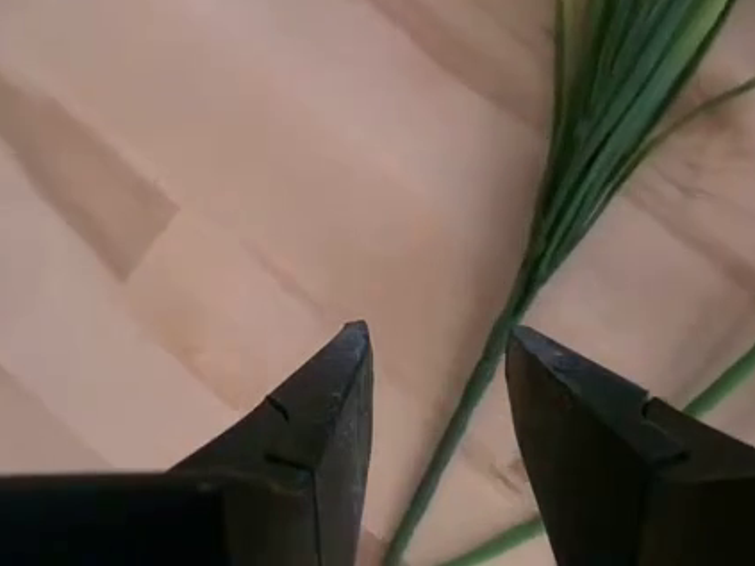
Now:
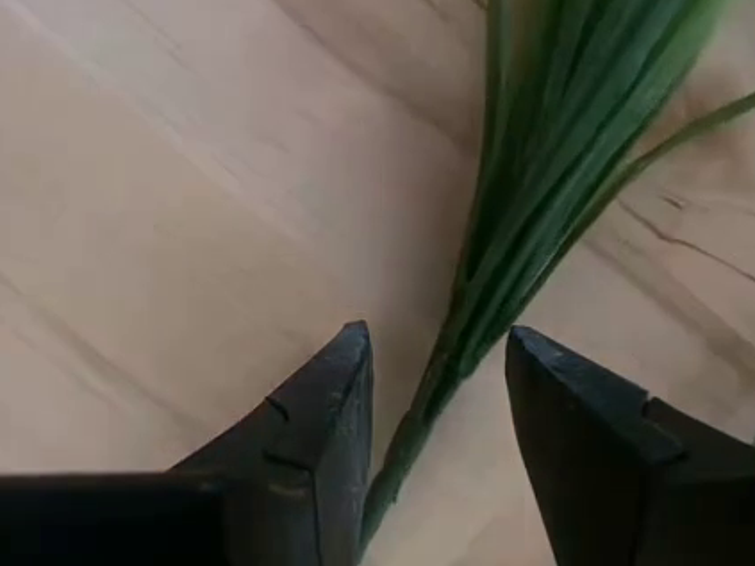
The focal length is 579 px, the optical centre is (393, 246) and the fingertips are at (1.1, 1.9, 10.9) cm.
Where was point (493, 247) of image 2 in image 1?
[558, 194]
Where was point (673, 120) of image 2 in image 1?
[687, 106]
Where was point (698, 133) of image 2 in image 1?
[704, 113]
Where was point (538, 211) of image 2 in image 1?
[587, 167]
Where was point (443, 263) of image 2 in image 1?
[525, 210]
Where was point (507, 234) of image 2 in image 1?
[567, 185]
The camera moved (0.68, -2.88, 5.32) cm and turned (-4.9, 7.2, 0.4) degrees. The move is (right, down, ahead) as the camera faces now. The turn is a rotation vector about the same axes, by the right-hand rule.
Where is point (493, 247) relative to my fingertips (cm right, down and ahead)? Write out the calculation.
Match in image 1: (558, 194)
Lens distortion: small
With the camera's turn undone = (558, 194) rotated by (4.9, -7.2, -0.4) degrees = (482, 145)
Parallax in y = 145 - 247 = -102 px
Pixels from centre = 145 - 246 = -101 px
Depth = (focal length · move down - pixels from centre · move ahead) / parallax = (579 · (-2.88) - (-101) · 5.32) / (-102) = (-1667.52 - (-537.32)) / (-102) = -1130.2 / (-102) = 11.1 cm
Right of the camera = (x - centre x) · depth / focal length = (493 - 393) · 11.1 / 579 = 1.9 cm
Down from the camera = (y - centre y) · depth / focal length = (247 - 246) · 11.1 / 579 = 0.0 cm
From the fingertips = (right, down, depth) - fingertips = (1.9, 0.0, 11.1) - (1.1, 1.9, 10.9) = (0.8, -1.9, 0.2) cm
Would closing now pinch that exact spot? maybe
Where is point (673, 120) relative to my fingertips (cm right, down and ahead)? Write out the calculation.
Match in image 1: (687, 106)
Lens distortion: small
With the camera's turn undone = (687, 106) rotated by (4.9, -7.2, -0.4) degrees = (605, 60)
Parallax in x = 605 - 673 = -68 px
Pixels from centre = 605 - 393 = 212 px
Depth = (focal length · move right - pixels from centre · move ahead) / parallax = (579 · 0.68 - 212 · 5.32) / (-68) = (393.72 - 1127.84) / (-68) = -734.12 / (-68) = 10.8 cm
Right of the camera = (x - centre x) · depth / focal length = (673 - 393) · 10.8 / 579 = 5.2 cm
Down from the camera = (y - centre y) · depth / focal length = (120 - 246) · 10.8 / 579 = -2.4 cm
From the fingertips = (right, down, depth) - fingertips = (5.2, -2.4, 10.8) - (1.1, 1.9, 10.9) = (4.1, -4.3, -0.1) cm
Would closing now pinch that exact spot? no
